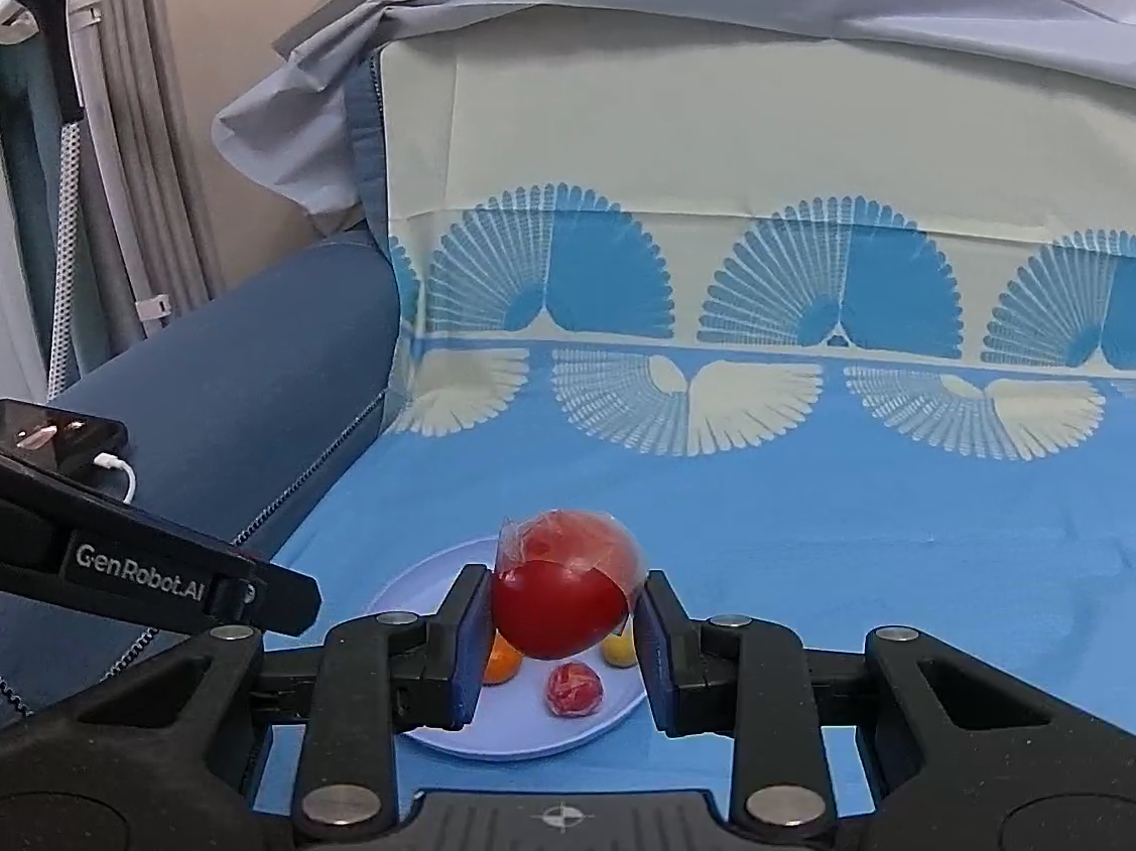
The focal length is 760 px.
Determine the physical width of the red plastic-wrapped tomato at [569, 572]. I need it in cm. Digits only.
2.7
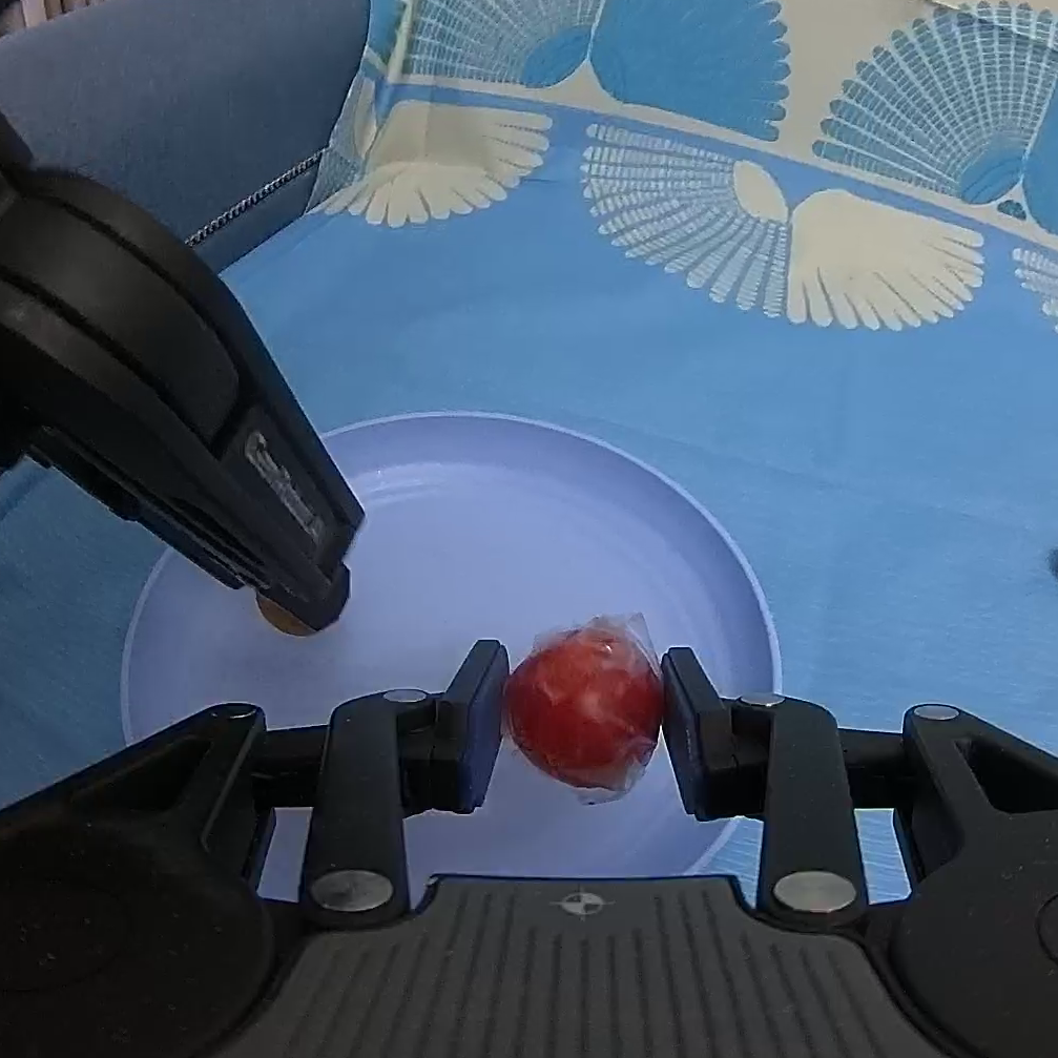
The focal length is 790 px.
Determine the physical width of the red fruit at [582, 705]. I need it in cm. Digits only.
2.7
